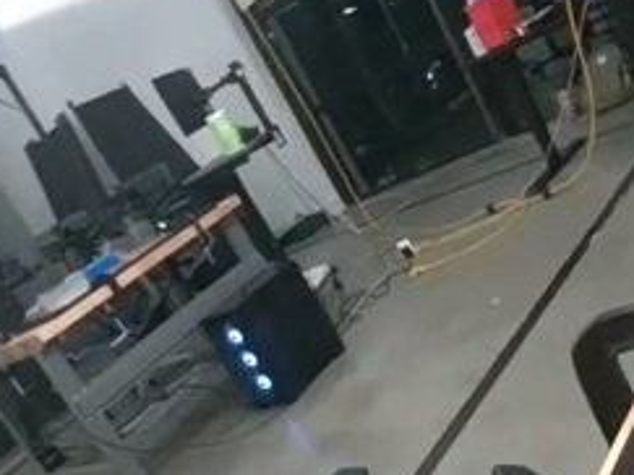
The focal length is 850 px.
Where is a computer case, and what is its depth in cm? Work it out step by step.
Position in the image: (272, 335)
Endpoints: (245, 290), (307, 386)
Span in the image = √((307 - 245)² + (386 - 290)²) = 114 px
Actual span ≈ 50.9 cm
Distance = focal length · actual span / span in the image = 850 · 50.9 / 114 = 379.5 cm
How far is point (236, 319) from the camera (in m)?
3.60
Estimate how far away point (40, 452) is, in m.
3.69
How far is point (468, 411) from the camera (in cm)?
274.4
